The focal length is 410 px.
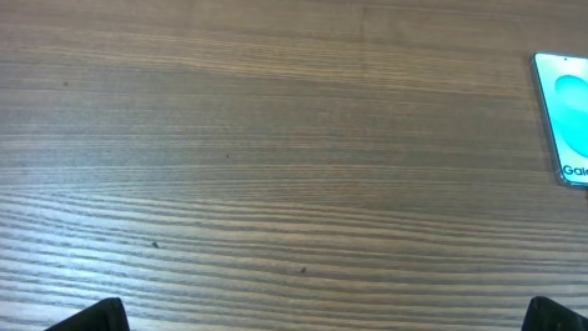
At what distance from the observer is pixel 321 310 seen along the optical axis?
271mm

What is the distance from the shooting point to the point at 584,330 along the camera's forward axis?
0.070m

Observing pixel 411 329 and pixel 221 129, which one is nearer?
pixel 411 329

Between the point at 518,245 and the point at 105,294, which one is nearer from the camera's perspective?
the point at 105,294

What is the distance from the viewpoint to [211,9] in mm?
396

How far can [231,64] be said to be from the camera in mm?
366

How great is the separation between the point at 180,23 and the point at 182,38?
0.019 m

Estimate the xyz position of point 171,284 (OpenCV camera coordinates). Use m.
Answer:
(-0.081, 0.079, 0.275)

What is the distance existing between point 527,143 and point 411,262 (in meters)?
0.161

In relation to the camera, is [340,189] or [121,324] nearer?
[121,324]

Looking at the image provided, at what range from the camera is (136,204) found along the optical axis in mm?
300

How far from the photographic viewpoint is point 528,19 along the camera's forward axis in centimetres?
41.9

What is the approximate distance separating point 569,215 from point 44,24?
0.479 metres

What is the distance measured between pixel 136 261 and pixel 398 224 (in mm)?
188

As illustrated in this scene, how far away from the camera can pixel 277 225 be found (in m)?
0.297

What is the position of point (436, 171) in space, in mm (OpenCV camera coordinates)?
(117, 5, 324)

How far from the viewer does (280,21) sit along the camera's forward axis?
0.394 metres

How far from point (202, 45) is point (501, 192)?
0.947 feet

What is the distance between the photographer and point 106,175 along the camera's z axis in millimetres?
310

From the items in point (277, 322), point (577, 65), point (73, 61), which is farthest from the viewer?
point (577, 65)

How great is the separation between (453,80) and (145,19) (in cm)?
29.1

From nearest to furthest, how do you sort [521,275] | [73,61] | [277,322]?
[277,322], [521,275], [73,61]

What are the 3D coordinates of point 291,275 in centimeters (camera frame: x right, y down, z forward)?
(-0.1, 7.7, 28.1)
